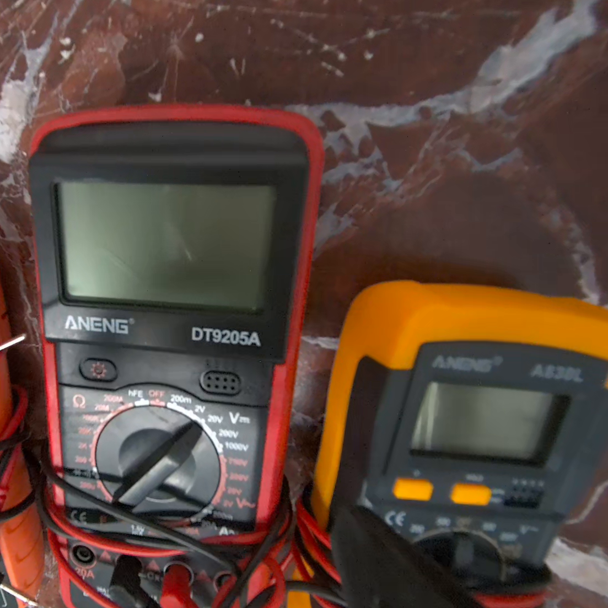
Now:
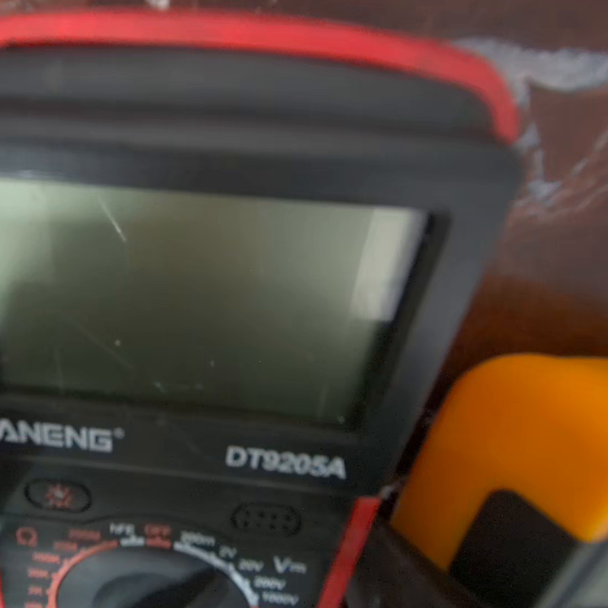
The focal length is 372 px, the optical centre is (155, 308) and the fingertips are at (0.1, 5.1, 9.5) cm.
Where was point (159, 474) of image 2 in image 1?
[155, 349]
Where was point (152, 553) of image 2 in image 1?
[154, 411]
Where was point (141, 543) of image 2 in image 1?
[147, 403]
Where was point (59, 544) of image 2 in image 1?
[98, 406]
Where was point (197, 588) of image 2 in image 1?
[182, 434]
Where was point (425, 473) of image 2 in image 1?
[336, 369]
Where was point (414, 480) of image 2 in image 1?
[333, 375]
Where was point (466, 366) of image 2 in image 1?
[355, 295]
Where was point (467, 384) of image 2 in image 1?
[353, 305]
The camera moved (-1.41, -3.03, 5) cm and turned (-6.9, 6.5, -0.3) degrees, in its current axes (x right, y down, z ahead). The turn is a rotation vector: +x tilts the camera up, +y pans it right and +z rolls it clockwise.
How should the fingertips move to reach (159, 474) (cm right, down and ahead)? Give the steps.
Same point in image 1: (155, 349)
Lens distortion: small
With the camera's turn undone = (155, 349) rotated by (6.9, -6.5, 0.3) degrees = (113, 304)
Parallax in y = 304 − 474 = -170 px
Pixels from centre = 304 − 308 = -4 px
Depth = (focal length × move down − pixels from centre × move ahead) ÷ parallax = (372 × (-3.03) − (-4) × 5) ÷ (-170) = (-1127.16 − (-20)) ÷ (-170) = -1107.16 ÷ (-170) = 6.5 cm
Right of the camera ≈ 0.1 cm
Down from the camera ≈ 2.7 cm
Offset = (right, down, depth) − fingertips = (0.1, 2.7, 6.5) − (0.1, 5.1, 9.5) = (0.0, -2.4, -3.0) cm
Between the fingers? no
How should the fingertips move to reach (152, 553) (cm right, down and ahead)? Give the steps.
Same point in image 1: (154, 411)
Lens distortion: small
With the camera's turn undone = (154, 411) rotated by (6.9, -6.5, 0.3) degrees = (112, 364)
Parallax in y = 364 − 553 = -189 px
Pixels from centre = 364 − 308 = 56 px
Depth = (focal length × move down − pixels from centre × move ahead) ÷ parallax = (372 × (-3.03) − 56 × 5) ÷ (-189) = (-1127.16 − 280) ÷ (-189) = -1407.16 ÷ (-189) = 7.4 cm
Right of the camera ≈ -0.1 cm
Down from the camera ≈ 4.6 cm
Offset = (right, down, depth) − fingertips = (-0.1, 4.6, 7.4) − (0.1, 5.1, 9.5) = (-0.2, -0.5, -2.1) cm
Between the fingers? maybe
